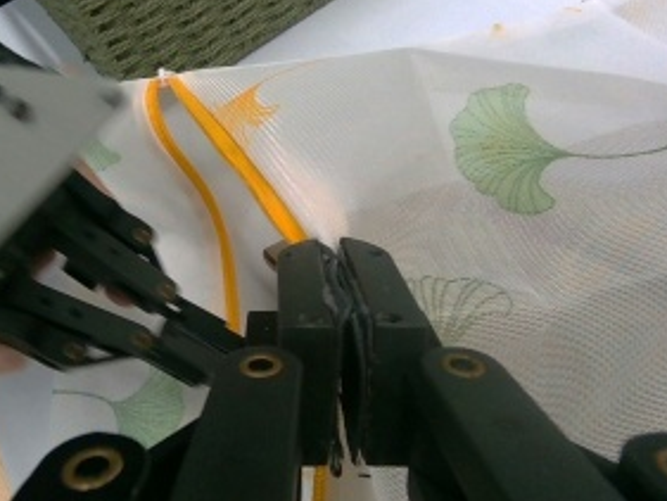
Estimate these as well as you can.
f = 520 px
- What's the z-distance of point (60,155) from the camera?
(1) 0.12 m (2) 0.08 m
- 1
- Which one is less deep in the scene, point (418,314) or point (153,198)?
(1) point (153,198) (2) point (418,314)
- 2
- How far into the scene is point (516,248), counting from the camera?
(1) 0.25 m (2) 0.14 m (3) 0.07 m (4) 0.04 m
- 1
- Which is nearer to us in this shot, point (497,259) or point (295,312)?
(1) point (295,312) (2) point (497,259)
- 1
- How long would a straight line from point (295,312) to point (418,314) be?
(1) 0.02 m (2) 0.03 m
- 1
